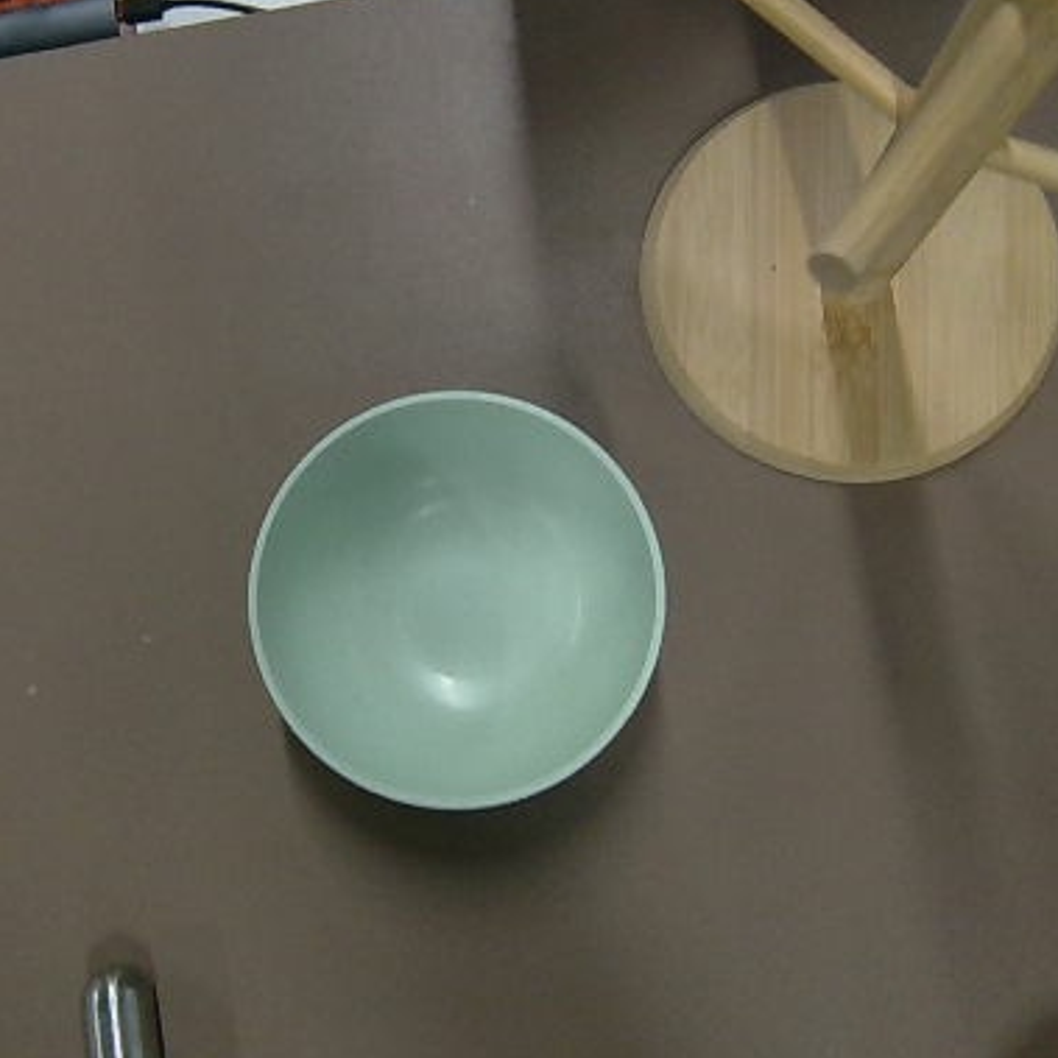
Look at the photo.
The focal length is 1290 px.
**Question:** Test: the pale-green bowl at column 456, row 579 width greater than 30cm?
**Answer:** no

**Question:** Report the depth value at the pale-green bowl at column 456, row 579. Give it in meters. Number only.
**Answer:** 0.462

